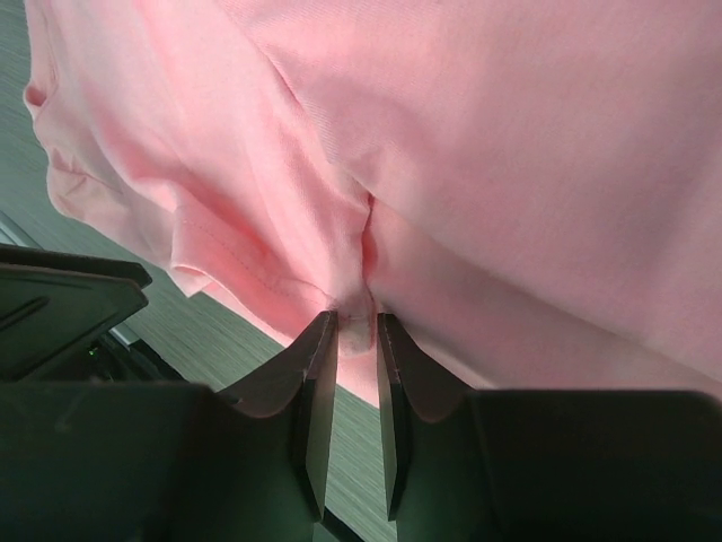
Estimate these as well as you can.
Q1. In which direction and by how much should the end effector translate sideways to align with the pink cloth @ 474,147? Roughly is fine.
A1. right 29 mm

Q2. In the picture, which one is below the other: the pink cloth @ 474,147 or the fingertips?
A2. the fingertips

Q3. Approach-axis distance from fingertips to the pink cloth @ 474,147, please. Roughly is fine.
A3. 8 mm

